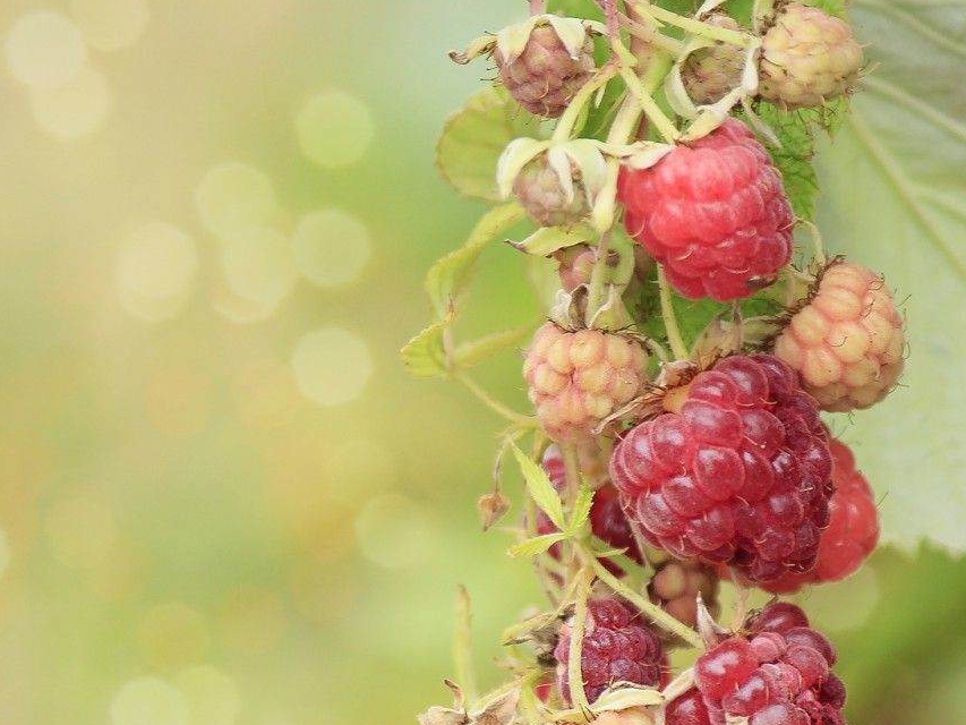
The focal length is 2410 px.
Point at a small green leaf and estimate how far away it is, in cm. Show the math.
Location: (467, 262)
Edges: (432, 308), (510, 203)
Apparent size = √((510 − 432)² + (308 − 203)²) = 131 px
True size ≈ 1.2 cm
Depth = focal length × true size / apparent size = 2410 × 1.2 / 131 = 22.1 cm
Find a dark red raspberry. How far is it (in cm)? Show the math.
Location: (731, 470)
Edges: (626, 513), (826, 429)
Apparent size = √((826 − 626)² + (513 − 429)²) = 217 px
True size ≈ 1.9 cm
Depth = focal length × true size / apparent size = 2410 × 1.9 / 217 = 21.1 cm
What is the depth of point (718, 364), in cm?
21.8
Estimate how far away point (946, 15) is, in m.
0.25
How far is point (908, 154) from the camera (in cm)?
25.6
